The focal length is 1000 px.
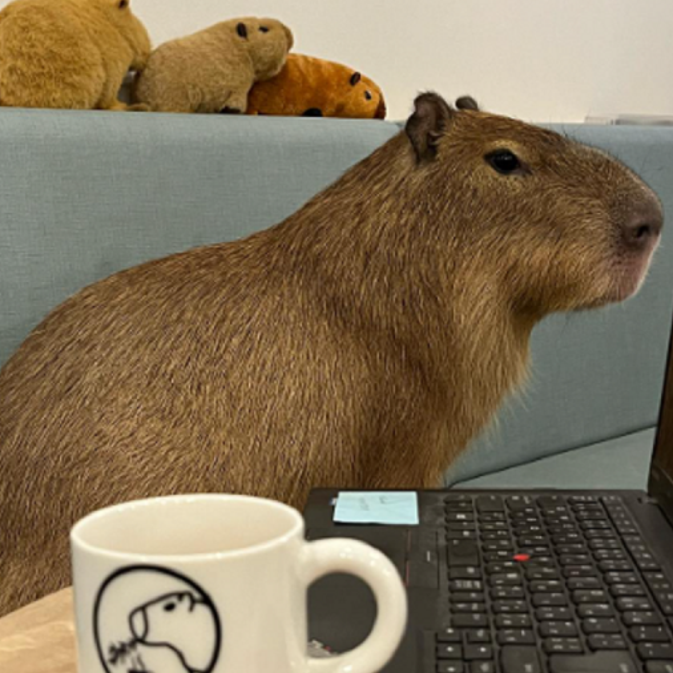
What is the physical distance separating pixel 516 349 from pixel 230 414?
29 centimetres

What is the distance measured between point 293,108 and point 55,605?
1.07 metres

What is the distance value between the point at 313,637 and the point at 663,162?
1.50 metres

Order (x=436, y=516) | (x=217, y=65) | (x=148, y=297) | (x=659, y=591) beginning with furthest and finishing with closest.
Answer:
1. (x=217, y=65)
2. (x=148, y=297)
3. (x=436, y=516)
4. (x=659, y=591)

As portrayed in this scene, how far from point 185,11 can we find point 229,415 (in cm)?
92

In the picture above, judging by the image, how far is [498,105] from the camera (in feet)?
6.88

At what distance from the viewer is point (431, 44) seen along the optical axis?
195 cm

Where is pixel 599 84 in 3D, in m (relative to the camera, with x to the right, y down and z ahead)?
(0.62, -0.59, 2.35)

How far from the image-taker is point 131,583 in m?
0.39

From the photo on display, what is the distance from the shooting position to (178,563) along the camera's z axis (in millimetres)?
385

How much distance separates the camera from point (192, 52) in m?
1.45

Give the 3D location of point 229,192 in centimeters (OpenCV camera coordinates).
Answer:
(-14, -18, 127)

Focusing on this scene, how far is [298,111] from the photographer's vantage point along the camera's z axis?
1591mm

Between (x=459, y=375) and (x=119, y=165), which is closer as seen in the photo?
(x=459, y=375)

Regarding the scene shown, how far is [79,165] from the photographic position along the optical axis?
114cm

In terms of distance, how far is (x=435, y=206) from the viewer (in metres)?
0.93

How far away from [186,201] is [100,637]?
0.88m

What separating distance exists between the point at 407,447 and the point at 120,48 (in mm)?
741

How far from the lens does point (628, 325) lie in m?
1.80

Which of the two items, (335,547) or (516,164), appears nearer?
(335,547)

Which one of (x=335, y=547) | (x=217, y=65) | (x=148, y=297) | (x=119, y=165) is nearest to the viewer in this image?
(x=335, y=547)

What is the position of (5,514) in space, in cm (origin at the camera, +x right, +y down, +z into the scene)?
(-29, 15, 87)

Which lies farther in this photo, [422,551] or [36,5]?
[36,5]
